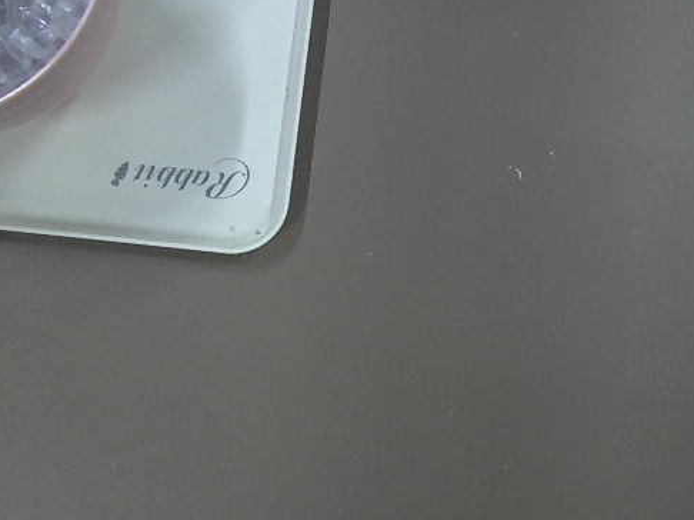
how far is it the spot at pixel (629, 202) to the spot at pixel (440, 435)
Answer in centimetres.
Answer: about 19.5 cm
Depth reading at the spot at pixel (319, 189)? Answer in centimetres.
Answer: about 43.5 cm
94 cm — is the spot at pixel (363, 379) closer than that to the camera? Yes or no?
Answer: yes
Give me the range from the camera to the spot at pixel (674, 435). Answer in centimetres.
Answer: about 41.0 cm
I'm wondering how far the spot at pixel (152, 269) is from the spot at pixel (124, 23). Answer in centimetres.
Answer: about 16.6 cm
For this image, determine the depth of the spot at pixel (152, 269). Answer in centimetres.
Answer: about 43.2 cm
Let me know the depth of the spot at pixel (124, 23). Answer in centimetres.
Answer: about 44.9 cm
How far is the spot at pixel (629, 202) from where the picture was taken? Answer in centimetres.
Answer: about 42.8 cm
